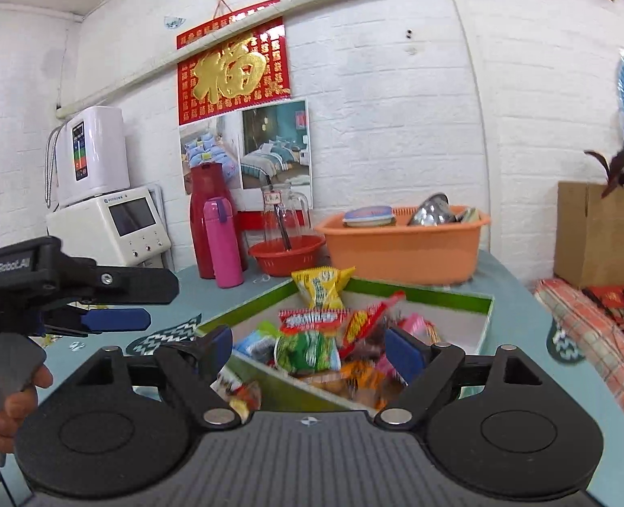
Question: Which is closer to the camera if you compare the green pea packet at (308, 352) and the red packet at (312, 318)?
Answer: the green pea packet

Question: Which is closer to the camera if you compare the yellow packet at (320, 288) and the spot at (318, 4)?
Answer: the yellow packet at (320, 288)

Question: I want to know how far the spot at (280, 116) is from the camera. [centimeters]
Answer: ~69cm

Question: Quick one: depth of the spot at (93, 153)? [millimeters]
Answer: ~655mm

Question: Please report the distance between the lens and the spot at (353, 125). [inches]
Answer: ~27in

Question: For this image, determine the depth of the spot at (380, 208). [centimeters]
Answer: ~59cm

